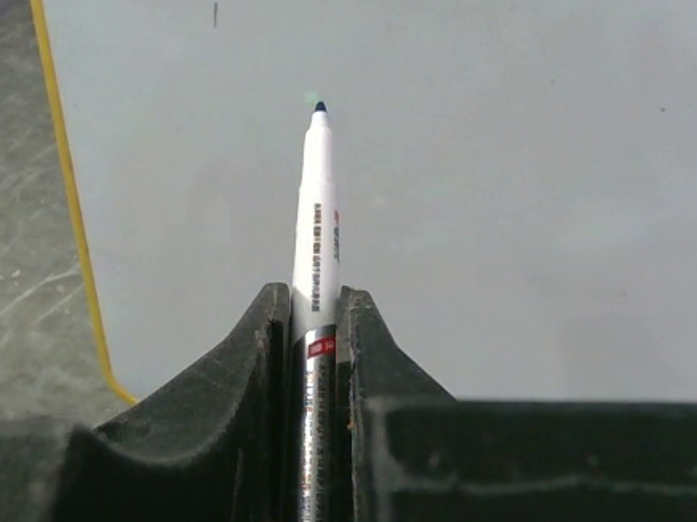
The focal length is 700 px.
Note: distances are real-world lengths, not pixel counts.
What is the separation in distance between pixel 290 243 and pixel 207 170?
0.06 metres

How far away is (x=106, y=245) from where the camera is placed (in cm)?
38.2

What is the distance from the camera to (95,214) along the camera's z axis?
1.237 ft

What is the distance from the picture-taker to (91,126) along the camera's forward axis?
1.178ft

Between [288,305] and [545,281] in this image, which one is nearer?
[288,305]

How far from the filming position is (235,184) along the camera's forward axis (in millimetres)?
346

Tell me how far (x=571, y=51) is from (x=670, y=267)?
0.333 ft

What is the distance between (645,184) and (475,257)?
0.261ft

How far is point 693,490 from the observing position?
0.03 meters

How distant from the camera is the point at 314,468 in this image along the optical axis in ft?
0.36

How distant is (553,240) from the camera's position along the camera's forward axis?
0.31 metres

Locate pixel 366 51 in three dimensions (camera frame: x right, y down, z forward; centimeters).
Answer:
(0.8, -9.3, 30.3)

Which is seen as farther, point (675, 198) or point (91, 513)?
point (675, 198)

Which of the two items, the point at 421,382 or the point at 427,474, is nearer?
the point at 427,474

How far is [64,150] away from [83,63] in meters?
0.05

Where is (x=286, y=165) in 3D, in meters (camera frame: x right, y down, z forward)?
(-0.030, -0.047, 0.333)

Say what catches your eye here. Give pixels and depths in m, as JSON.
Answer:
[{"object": "marker", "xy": [315, 208], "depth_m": 0.160}, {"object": "whiteboard", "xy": [553, 80], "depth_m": 0.284}]

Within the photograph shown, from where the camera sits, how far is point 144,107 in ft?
1.13
